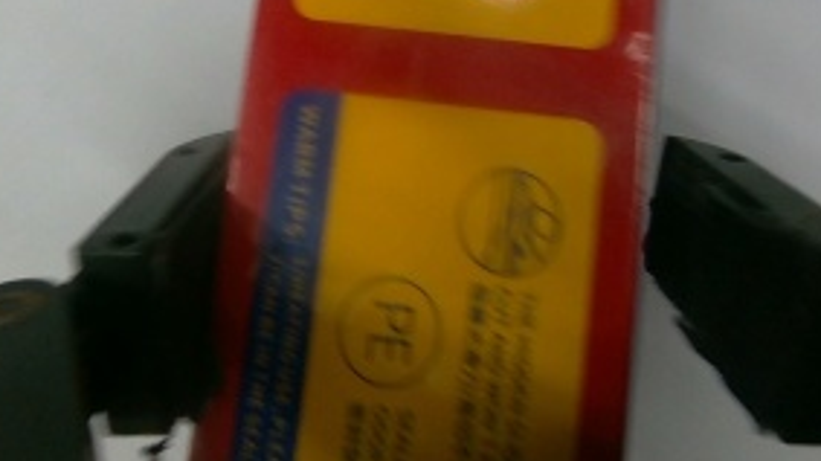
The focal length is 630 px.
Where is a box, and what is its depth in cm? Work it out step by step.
Position in the image: (430, 271)
Edges: (238, 132), (640, 165)
Size in pixels = √((640 − 238)² + (165 − 132)²) = 403 px
Physical size ≈ 5.1 cm
Distance from the camera = focal length × physical size / size in pixels = 630 × 5.1 / 403 = 8.0 cm
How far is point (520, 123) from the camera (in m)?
0.079
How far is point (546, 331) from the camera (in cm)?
7.7
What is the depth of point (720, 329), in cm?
8.3
